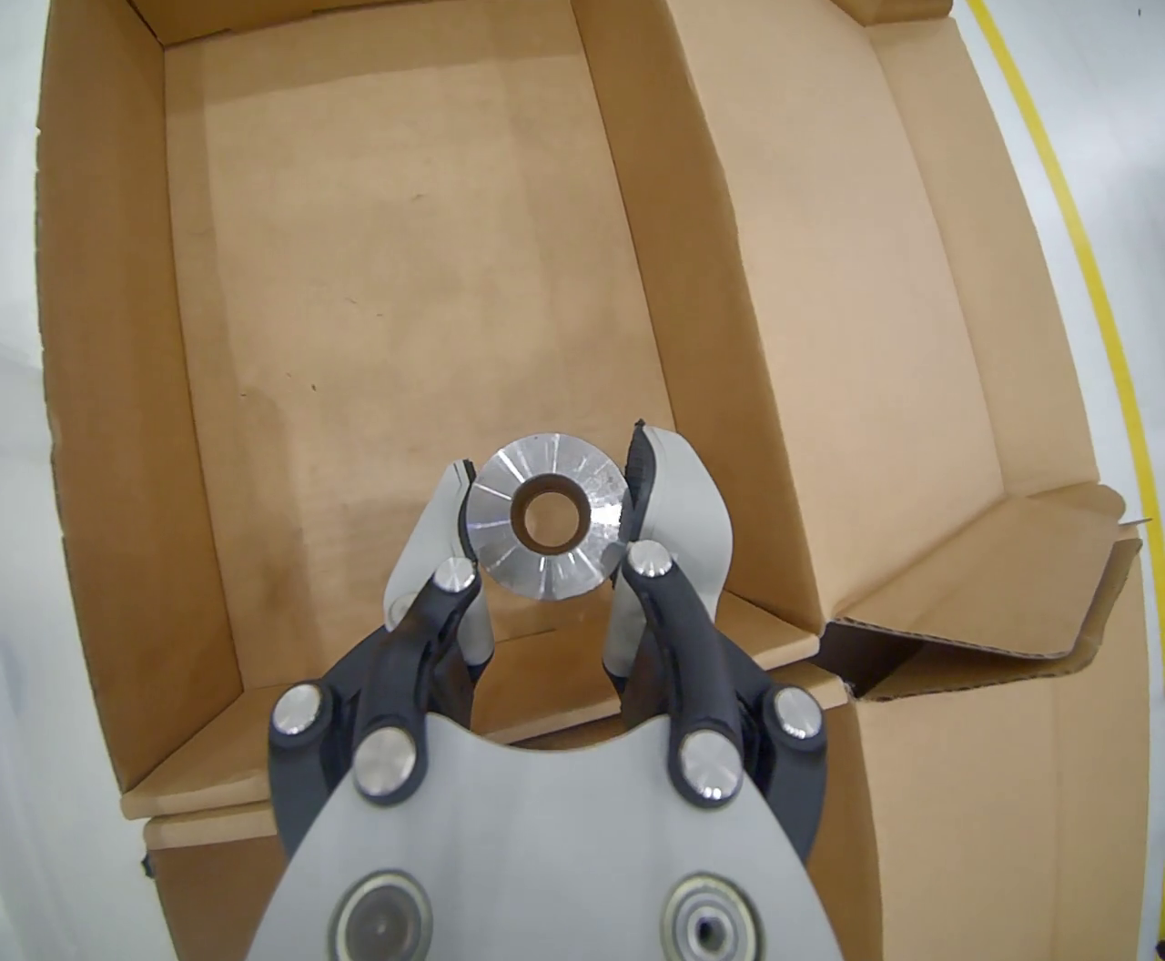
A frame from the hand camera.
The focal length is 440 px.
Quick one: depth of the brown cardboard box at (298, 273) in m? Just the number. 0.19
